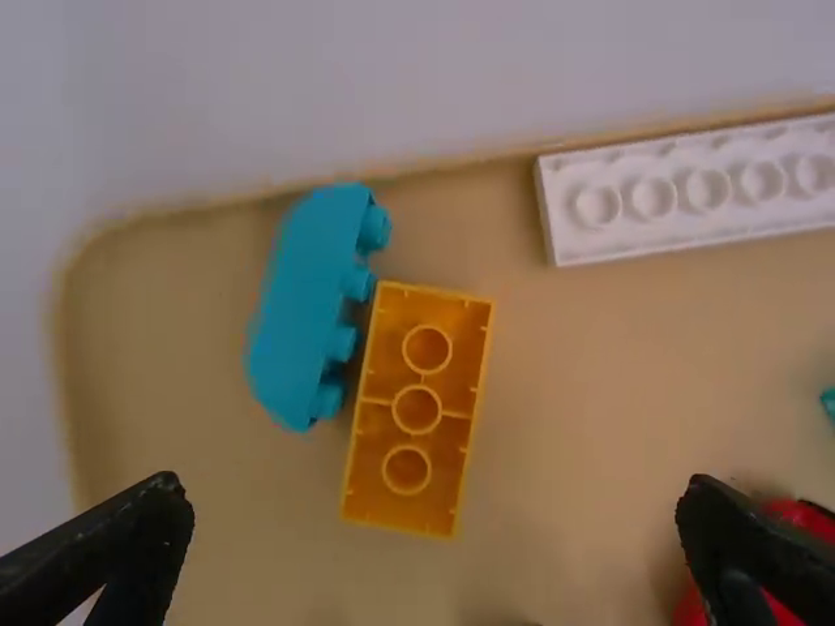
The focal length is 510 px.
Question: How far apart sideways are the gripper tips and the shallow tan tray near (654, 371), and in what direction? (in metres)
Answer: Right: 0.070 m

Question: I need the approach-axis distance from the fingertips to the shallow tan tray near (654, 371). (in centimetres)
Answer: 6.6 cm

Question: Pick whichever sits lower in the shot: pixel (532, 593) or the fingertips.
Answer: Pixel (532, 593)

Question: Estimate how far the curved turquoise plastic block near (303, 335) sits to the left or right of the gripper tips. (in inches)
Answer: Left: 1.3 in

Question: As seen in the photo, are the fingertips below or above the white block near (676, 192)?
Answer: Below

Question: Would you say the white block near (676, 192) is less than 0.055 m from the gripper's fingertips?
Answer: Nope

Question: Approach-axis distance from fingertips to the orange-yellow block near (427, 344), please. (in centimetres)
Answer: 5.2 cm

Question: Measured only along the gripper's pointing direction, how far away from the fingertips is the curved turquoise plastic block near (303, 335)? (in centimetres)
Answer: 4.3 cm

